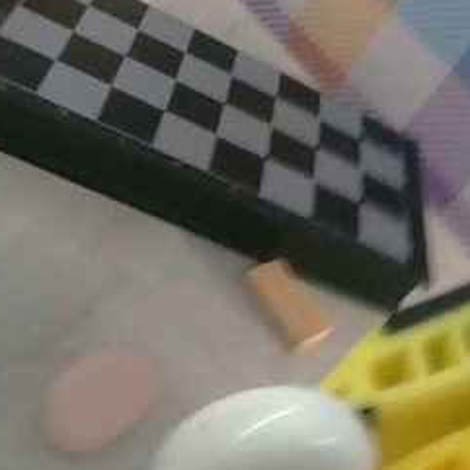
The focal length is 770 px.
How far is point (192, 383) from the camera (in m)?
0.440
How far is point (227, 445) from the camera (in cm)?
14.8
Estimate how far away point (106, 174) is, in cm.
50.1
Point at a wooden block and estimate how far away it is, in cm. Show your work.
Pixel: (301, 320)
Opposite edges: (259, 266), (315, 341)
Span in the image = √((315 − 259)² + (341 − 266)²) = 94 px
True span ≈ 6.2 cm
Depth = focal length × true span ÷ span in the image = 770 × 6.2 ÷ 94 = 50.8 cm
